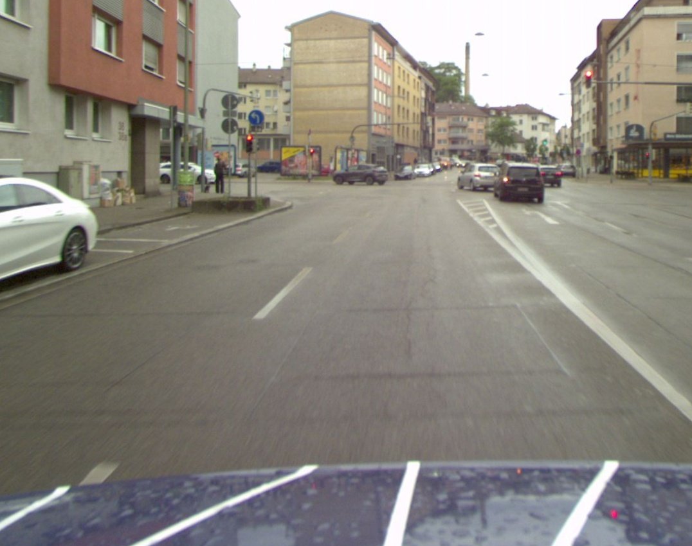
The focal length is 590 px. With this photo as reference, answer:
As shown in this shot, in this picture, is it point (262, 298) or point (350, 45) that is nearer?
point (262, 298)

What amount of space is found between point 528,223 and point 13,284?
11502mm

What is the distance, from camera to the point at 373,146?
6854 centimetres

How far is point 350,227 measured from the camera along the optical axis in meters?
16.1

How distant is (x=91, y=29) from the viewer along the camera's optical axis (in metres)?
18.1

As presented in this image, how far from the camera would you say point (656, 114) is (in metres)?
48.2

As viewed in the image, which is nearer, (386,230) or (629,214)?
(386,230)

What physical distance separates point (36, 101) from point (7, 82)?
898mm

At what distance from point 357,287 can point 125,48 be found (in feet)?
53.4

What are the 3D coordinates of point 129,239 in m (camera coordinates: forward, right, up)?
(13.50, -4.60, 0.82)

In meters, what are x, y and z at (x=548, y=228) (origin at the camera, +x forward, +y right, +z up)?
(14.09, 5.10, 1.09)

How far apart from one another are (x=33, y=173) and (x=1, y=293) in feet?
29.9

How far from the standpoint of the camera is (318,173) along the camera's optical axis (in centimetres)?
5436

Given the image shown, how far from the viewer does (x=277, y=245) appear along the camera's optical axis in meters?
12.8

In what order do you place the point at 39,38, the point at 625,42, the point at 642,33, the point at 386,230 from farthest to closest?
the point at 625,42, the point at 642,33, the point at 39,38, the point at 386,230

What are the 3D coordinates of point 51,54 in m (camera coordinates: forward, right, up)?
(16.25, -7.93, 6.03)

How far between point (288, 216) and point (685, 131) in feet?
142

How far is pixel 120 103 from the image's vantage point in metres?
20.6

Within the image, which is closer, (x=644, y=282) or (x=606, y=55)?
(x=644, y=282)

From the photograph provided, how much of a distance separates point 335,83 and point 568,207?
5228 centimetres

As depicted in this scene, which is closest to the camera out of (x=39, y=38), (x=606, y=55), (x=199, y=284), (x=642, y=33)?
(x=199, y=284)

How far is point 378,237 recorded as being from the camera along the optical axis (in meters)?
13.6

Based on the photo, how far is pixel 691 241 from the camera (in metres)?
11.9
